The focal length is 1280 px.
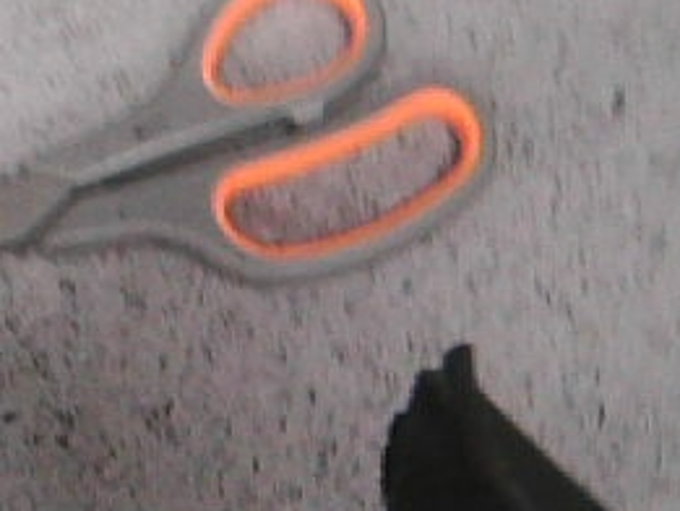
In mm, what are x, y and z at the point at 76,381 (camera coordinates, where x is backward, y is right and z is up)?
(-276, -56, -27)

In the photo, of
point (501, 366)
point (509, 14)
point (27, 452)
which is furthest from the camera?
point (509, 14)

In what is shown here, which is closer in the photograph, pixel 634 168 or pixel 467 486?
pixel 467 486

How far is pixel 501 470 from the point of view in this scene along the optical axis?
0.326 ft

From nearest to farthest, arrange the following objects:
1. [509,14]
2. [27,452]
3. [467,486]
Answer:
[467,486] < [27,452] < [509,14]

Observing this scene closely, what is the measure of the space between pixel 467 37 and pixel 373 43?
0.028 meters

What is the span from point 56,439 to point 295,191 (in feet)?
0.251

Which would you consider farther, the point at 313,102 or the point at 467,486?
the point at 313,102

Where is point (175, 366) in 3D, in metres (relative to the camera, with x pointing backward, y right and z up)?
(-0.280, -0.035, -0.024)

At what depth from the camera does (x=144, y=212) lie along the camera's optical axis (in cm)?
27.7

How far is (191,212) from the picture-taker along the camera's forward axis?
0.278 m

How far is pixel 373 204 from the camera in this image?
0.297 meters

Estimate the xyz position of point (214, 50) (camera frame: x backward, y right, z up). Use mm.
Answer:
(-292, -28, 47)

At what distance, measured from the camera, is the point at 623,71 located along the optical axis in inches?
12.45

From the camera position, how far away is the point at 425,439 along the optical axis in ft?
0.362

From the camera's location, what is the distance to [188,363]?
28.1cm

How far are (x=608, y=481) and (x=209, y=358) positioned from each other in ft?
0.282

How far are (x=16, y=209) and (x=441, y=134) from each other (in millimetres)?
100

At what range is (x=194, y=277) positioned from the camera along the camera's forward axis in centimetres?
28.7

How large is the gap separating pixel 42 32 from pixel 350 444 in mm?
118

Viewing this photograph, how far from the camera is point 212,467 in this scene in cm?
27.6

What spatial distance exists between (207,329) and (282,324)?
0.017 m

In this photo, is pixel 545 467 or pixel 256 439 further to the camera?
pixel 256 439
